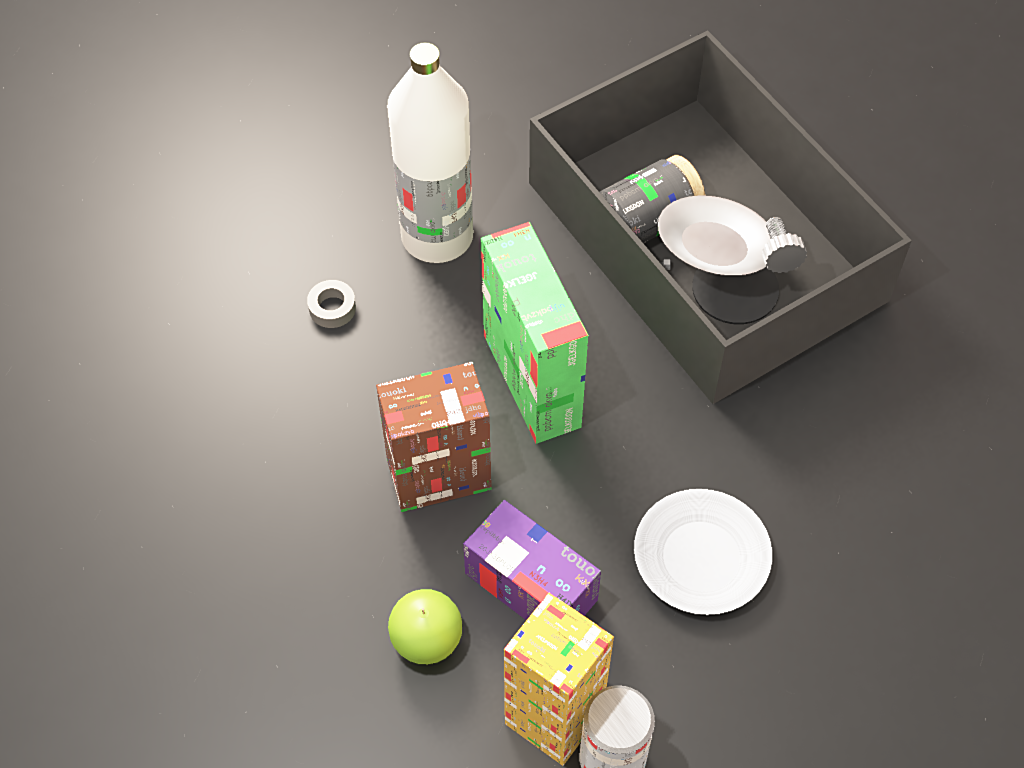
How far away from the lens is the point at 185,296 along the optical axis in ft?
6.03

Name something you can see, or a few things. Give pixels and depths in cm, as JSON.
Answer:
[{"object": "box", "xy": [436, 436], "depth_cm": 157.0}, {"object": "coaster", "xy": [736, 295], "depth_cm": 182.9}]

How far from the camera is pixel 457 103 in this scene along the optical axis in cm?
166.6

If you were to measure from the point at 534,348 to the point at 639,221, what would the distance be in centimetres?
30.5

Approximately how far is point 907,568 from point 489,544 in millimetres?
451

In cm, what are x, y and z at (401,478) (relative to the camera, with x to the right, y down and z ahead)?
(-11.6, 9.9, 162.4)

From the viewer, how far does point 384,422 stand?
5.235ft

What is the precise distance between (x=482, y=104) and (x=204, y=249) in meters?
0.41

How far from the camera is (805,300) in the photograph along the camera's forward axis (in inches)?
66.48

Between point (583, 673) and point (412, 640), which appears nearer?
point (583, 673)

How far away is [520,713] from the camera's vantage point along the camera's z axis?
150.4 centimetres

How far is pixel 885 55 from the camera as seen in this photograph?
2.04m

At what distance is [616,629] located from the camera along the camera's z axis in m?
1.62

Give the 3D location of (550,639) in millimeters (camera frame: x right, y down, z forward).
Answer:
(35, 230, 1397)

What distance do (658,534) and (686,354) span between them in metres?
0.22

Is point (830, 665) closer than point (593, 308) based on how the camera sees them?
Yes

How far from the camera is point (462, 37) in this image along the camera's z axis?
2.05 metres
